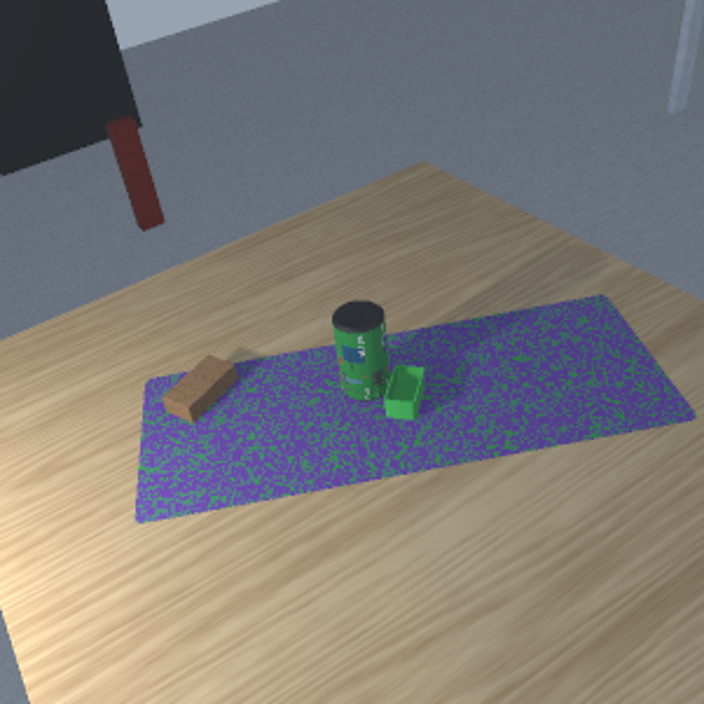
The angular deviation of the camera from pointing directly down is 50 degrees.
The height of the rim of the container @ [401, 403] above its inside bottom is 28 millimetres.
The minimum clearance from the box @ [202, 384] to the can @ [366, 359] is 150 millimetres.
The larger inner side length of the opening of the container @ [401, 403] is 63 millimetres.
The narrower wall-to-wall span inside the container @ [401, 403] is 35 millimetres.
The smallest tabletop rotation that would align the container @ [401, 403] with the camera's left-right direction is 75 degrees.
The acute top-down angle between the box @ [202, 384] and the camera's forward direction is 37 degrees.
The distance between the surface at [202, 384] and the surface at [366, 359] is 232 millimetres.
